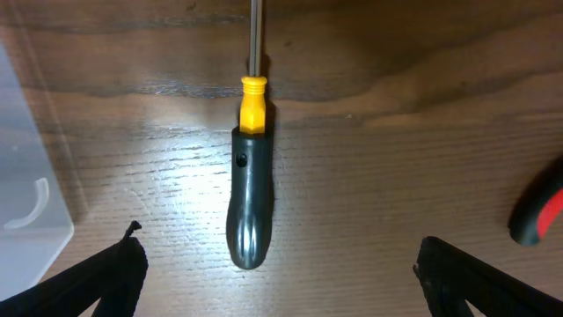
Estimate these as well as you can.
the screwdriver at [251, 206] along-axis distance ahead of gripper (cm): 3.9
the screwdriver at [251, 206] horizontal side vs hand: left
